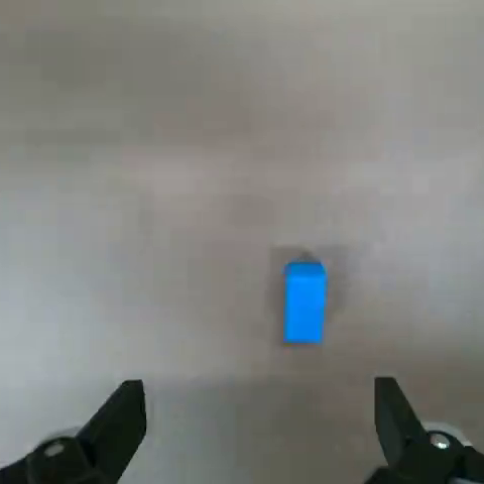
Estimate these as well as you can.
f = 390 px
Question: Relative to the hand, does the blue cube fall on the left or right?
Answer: right

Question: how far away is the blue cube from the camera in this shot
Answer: 8.2 inches

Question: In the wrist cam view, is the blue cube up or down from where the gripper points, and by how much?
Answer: 0.7 inches up

